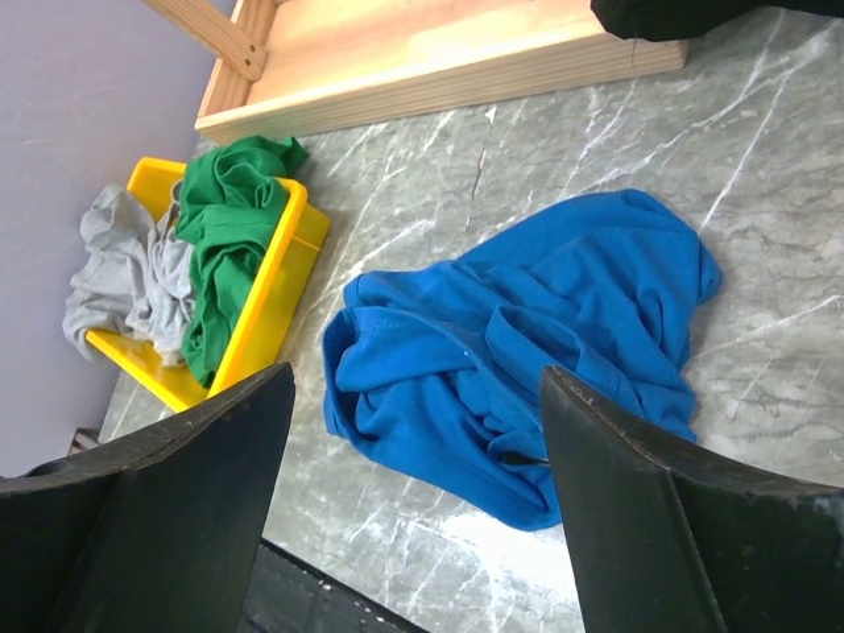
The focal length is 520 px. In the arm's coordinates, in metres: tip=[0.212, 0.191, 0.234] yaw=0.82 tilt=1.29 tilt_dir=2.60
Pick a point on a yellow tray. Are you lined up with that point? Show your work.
Yellow tray: pixel (277, 290)
Where the gripper would land if lowered vertically: (632, 444)
Error right in the picture: about -0.300 m
Error up in the picture: about 0.156 m
Picture right, in the arm's axes = (cos(yaw), sin(yaw)) = (cos(0.82), sin(0.82)) = (0.682, 0.731)
Picture up, in the arm's axes = (-sin(yaw), cos(yaw)) = (-0.731, 0.682)
Move = error right * picture right + error up * picture up = -0.300 * (0.682, 0.731) + 0.156 * (-0.731, 0.682) = (-0.319, -0.113) m
New position = tip + move = (0.212, 0.191) + (-0.319, -0.113) = (-0.107, 0.078) m
Length of the move = sqrt((-0.319)^2 + (-0.113)^2) = 0.338 m
Lined up (within 0.02 m)? 0.338 >= 0.02, so no
